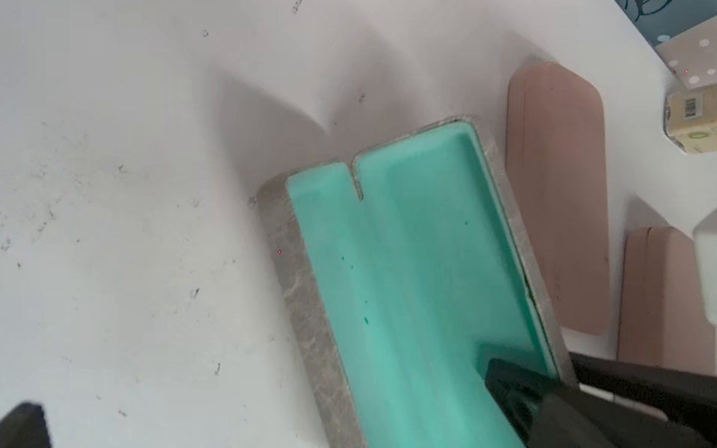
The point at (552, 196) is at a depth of 0.338m.
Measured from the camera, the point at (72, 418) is 0.198m away.
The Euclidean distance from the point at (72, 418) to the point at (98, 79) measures 0.130m.
